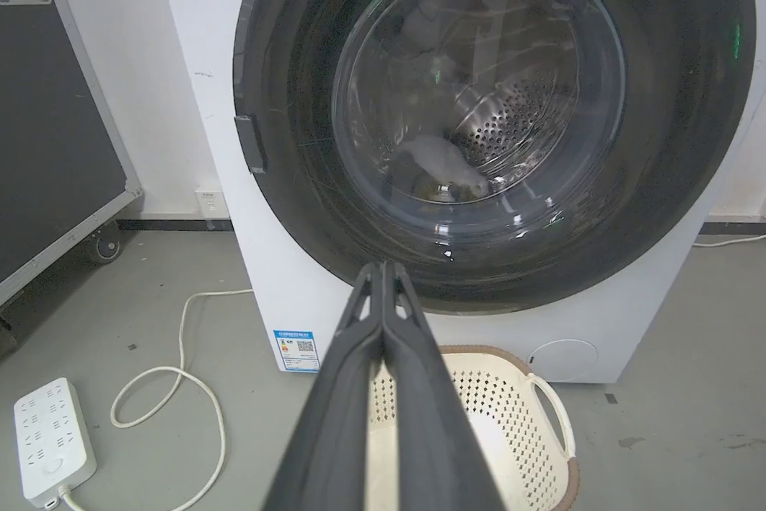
Would the horizontal pixel coordinate of the centre be larger than that of the white power strip? Answer: Yes
Moving the white power strip which way, left or right, would make it less off-centre in the picture? Answer: Right
Which side edge, left or right, could the cream perforated basket near (532, 464) reach with the shorter sideways trip? Answer: Right
